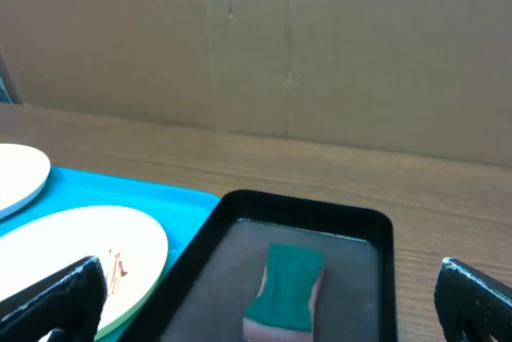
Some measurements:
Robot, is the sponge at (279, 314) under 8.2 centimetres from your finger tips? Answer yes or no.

No

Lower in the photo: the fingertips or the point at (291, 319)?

The point at (291, 319)

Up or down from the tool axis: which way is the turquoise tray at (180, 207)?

Down

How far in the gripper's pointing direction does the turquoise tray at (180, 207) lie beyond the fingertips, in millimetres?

300 millimetres

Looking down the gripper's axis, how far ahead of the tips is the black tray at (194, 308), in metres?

0.146 metres

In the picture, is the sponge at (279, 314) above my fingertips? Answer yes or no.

No

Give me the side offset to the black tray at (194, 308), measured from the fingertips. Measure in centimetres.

6.6 centimetres left

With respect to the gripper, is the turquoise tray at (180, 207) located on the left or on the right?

Left

